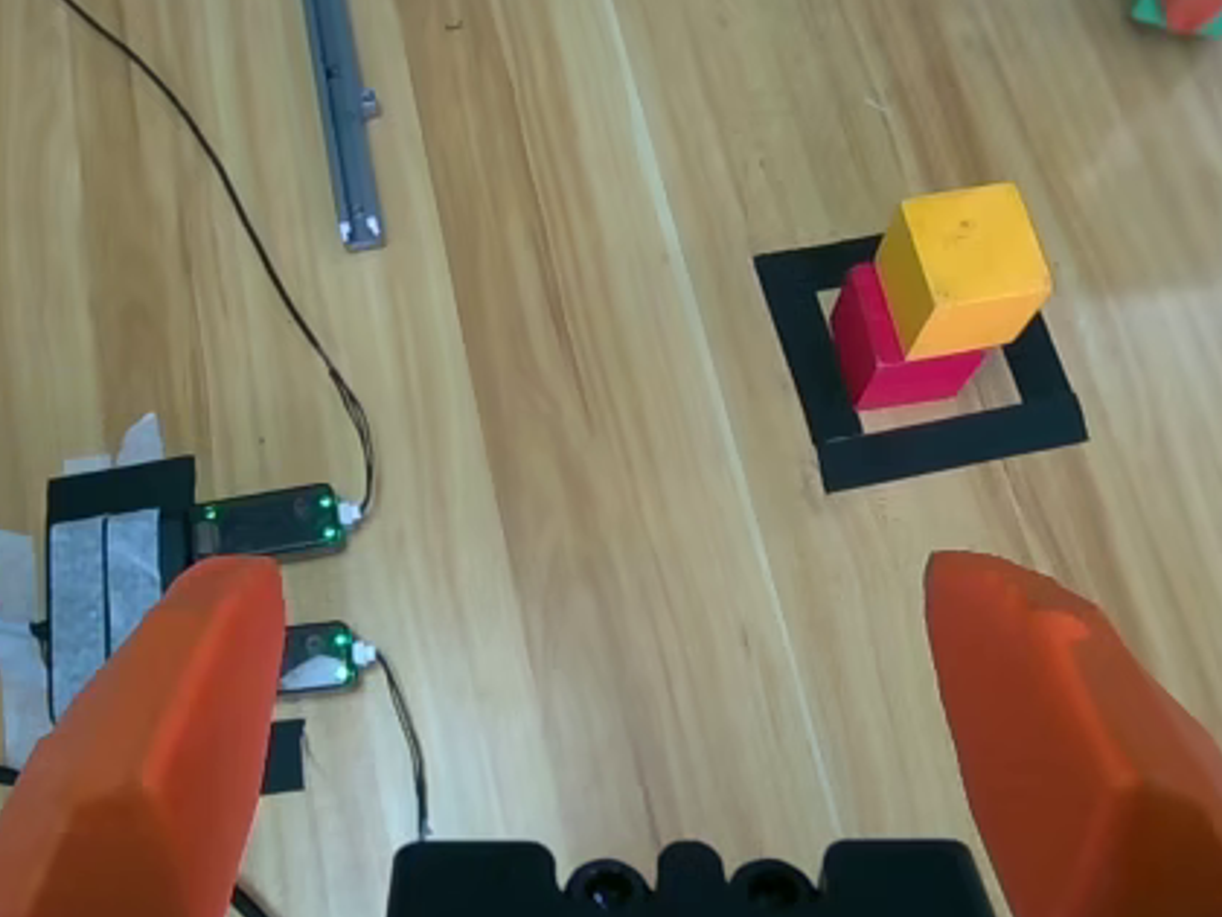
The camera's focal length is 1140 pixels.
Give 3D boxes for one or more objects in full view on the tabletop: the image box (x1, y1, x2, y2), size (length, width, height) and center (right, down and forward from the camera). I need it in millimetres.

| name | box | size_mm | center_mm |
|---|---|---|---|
| red cube | [832, 262, 986, 410] | [53, 30, 44] | [100, -35, 420] |

